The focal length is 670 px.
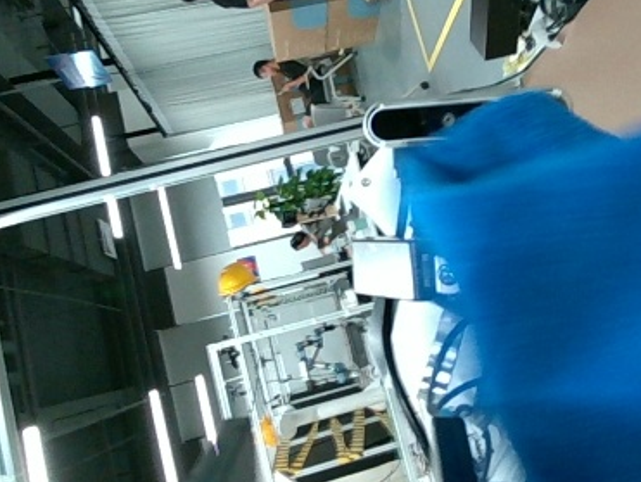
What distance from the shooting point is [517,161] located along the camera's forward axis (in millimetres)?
187

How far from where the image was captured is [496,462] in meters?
0.15

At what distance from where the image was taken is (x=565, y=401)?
0.492 feet

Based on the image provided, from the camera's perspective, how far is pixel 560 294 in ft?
0.52

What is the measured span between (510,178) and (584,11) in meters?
1.01

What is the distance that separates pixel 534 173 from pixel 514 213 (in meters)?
0.01

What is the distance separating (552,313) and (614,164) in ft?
0.13

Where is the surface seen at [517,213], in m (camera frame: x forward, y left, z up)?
(0.161, -0.049, 0.007)

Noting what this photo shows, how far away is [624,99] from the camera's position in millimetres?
989

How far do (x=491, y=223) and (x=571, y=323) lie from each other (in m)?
0.03

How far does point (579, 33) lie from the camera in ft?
3.51

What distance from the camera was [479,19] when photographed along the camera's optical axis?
47.78 inches

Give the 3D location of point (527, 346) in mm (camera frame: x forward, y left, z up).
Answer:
(157, -50, -25)

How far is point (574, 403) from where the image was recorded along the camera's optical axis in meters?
0.15

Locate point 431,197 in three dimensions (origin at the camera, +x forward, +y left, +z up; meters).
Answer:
(0.169, -0.028, 0.011)

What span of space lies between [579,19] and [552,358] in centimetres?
105.5

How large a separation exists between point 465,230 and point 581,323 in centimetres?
3.6

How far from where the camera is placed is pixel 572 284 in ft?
0.52
